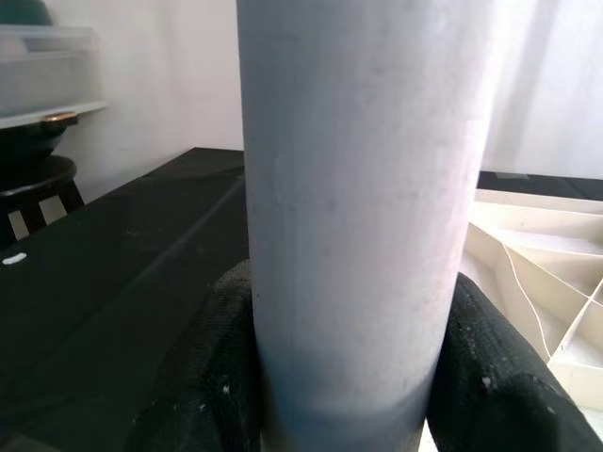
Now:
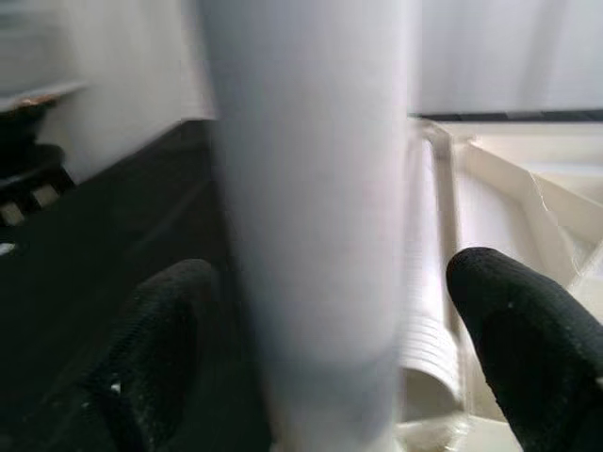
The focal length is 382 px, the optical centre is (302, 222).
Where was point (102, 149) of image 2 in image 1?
[113, 166]
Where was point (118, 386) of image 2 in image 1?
on the gripper
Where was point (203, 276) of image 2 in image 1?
on the gripper
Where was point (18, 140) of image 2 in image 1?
[34, 152]
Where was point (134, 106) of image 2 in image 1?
[149, 131]
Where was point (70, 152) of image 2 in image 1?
[81, 166]
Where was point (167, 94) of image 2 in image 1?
[182, 123]
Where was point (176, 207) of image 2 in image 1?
[183, 248]
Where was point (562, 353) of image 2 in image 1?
on the gripper
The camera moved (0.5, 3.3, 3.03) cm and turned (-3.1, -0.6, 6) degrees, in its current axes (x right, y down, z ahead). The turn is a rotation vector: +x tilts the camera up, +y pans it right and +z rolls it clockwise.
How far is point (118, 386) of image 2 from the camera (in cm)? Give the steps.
Match in image 1: it moves with the camera, so can't triangulate
Depth ~ 5.8 cm
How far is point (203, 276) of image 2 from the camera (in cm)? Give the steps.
Match in image 1: it moves with the camera, so can't triangulate
Depth ~ 9.2 cm
